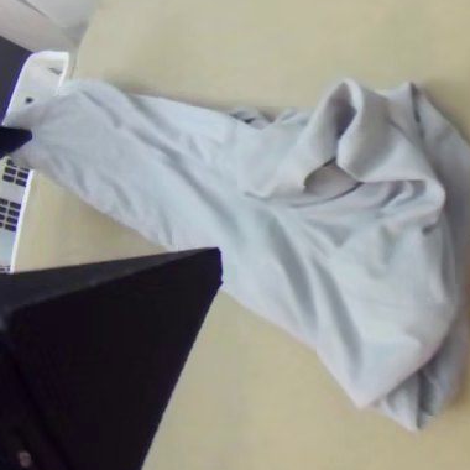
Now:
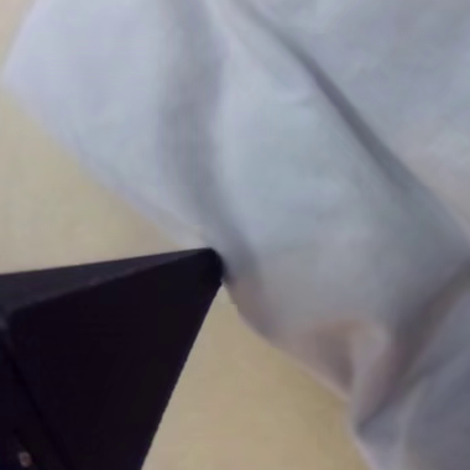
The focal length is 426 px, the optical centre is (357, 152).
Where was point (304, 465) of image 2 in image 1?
[319, 399]
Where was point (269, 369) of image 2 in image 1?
[293, 355]
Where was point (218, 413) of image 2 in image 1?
[277, 387]
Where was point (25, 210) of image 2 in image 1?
hidden
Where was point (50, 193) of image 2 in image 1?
hidden
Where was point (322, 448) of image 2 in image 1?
[324, 387]
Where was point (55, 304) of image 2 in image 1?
on the gripper
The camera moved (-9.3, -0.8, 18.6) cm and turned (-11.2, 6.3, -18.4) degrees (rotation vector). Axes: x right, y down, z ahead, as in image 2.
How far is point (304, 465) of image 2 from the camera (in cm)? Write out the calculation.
In image 1: (319, 399)
Lens distortion: too large to triangulate
Depth: about 12.9 cm
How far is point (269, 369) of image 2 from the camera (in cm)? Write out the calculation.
In image 1: (293, 355)
Lens distortion: too large to triangulate
Depth: about 14.0 cm
